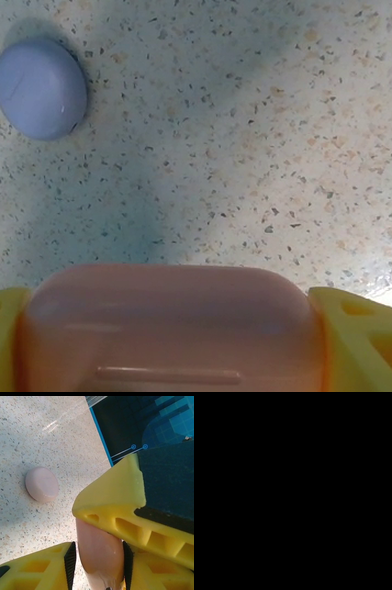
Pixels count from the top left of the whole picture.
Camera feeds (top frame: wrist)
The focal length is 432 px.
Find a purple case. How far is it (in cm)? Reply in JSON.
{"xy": [41, 88], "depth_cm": 19.3}
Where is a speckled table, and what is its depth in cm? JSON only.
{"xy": [275, 105], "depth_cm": 16.7}
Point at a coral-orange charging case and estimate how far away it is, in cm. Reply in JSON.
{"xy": [170, 336], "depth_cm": 7.7}
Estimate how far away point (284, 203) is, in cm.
18.0
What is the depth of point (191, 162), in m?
0.19
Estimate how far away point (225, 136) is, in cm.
18.1
